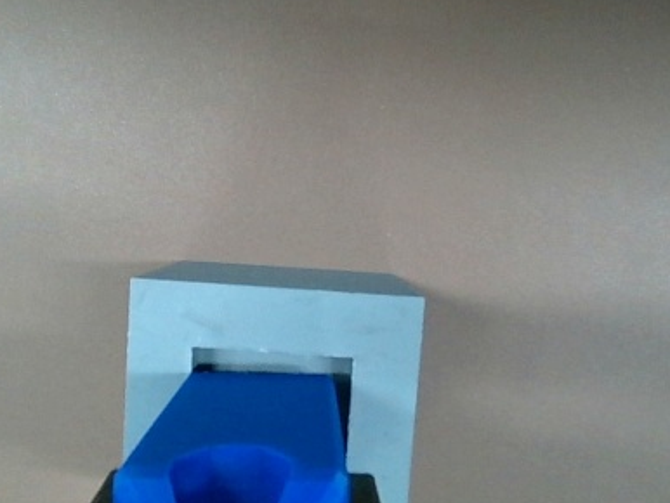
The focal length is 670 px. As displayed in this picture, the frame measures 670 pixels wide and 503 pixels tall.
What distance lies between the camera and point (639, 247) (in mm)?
292

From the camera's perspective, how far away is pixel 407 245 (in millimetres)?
285

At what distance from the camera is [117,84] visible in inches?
10.85

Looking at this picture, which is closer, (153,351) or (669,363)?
(153,351)

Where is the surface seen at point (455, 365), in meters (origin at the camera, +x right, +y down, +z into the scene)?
(0.051, 0.048, 0.288)

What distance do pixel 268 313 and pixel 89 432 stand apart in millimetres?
128

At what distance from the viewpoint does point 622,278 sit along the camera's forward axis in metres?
0.292

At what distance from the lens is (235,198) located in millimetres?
280

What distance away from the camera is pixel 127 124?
10.88 inches

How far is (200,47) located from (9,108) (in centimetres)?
8.4

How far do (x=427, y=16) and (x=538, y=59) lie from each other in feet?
0.165

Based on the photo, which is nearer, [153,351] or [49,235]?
[153,351]

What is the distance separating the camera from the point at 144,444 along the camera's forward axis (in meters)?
0.141

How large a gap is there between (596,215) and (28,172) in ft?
0.789

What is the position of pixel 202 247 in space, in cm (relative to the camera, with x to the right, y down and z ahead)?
(-5.6, -0.2, 27.9)

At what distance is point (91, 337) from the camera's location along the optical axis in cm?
27.7

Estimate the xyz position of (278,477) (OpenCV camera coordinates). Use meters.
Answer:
(-0.012, 0.048, 0.141)

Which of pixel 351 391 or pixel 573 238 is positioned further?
pixel 573 238

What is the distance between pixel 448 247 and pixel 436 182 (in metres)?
0.028

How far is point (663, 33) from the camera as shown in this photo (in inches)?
11.47

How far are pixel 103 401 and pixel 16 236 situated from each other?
0.259 feet
